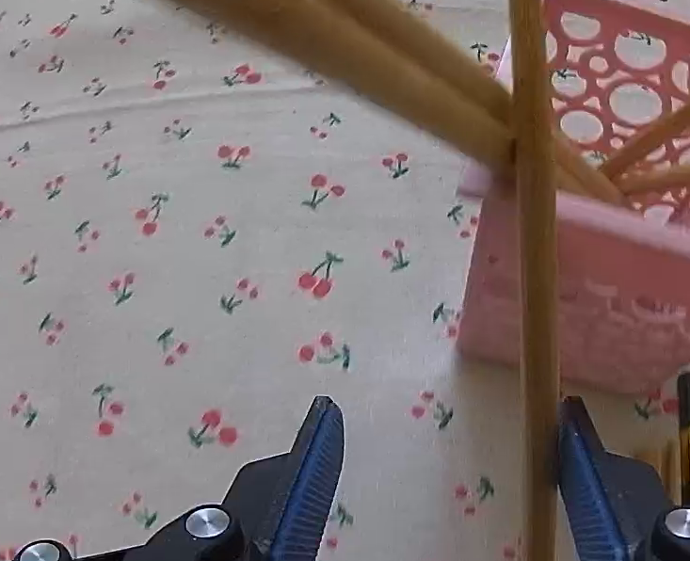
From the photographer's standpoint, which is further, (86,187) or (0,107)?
(0,107)

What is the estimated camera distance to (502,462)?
176 millimetres

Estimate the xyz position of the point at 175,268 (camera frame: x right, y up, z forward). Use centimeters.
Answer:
(-6.5, 0.4, 21.4)

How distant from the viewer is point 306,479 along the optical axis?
0.09 meters

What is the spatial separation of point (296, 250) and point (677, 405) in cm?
14.9

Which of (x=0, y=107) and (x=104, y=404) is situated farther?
(x=0, y=107)

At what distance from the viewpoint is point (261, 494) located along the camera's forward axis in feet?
0.29

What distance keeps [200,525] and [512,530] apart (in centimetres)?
12.2

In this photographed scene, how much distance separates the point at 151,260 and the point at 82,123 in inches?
3.54

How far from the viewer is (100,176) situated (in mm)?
235

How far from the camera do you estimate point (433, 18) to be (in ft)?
0.84

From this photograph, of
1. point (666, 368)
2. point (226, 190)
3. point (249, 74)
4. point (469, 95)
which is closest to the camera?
point (469, 95)

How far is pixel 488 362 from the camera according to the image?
0.624 feet

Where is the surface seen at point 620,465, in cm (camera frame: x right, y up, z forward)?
(4.6, -3.2, 8.7)

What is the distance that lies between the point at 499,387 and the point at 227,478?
0.10 metres

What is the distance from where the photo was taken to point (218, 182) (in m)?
0.23

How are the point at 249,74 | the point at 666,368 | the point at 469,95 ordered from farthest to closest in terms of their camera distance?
the point at 249,74
the point at 666,368
the point at 469,95

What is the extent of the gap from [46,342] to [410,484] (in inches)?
5.76

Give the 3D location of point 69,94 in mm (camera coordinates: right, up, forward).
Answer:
(-143, 91, 260)

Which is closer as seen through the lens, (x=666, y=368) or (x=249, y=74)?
(x=666, y=368)

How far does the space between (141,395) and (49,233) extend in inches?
3.40

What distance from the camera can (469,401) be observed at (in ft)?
0.61

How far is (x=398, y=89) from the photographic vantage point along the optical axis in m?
0.07
